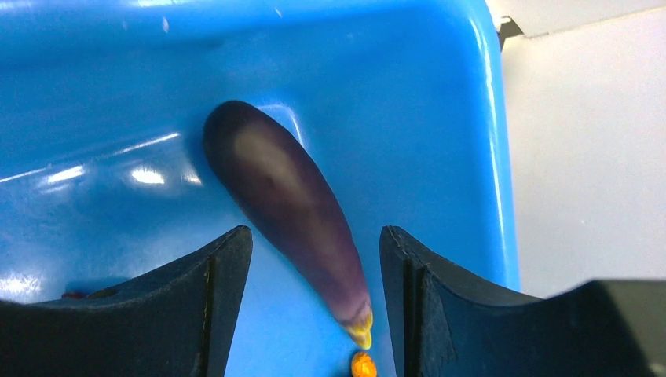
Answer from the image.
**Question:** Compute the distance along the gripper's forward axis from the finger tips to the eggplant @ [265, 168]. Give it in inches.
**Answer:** about 1.3 inches

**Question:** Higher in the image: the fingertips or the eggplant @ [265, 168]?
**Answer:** the eggplant @ [265, 168]

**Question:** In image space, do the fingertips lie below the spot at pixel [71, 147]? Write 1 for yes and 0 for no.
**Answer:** 1

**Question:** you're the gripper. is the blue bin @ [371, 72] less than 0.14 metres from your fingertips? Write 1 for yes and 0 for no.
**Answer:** 1

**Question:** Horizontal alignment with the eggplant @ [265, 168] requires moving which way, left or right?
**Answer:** left

